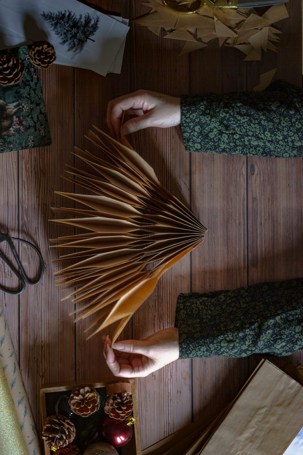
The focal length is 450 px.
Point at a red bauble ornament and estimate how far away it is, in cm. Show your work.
Location: (116, 432)
Edge pixels: (101, 426), (131, 437)
Size in the image = √((131 - 101)² + (437 - 426)²) = 32 px
Physical size ≈ 5.9 cm
Distance = focal length × physical size / size in the image = 450 × 5.9 / 32 = 83.0 cm
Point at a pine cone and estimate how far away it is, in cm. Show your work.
Location: (58, 431)
Edge pixels: (51, 448), (64, 416)
Size in the image = √((64 - 51)² + (448 - 416)²) = 35 px
Physical size ≈ 6.3 cm
Distance = focal length × physical size / size in the image = 450 × 6.3 / 35 = 81.0 cm
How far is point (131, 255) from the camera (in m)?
0.778
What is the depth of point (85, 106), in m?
0.862
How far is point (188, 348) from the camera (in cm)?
81.9
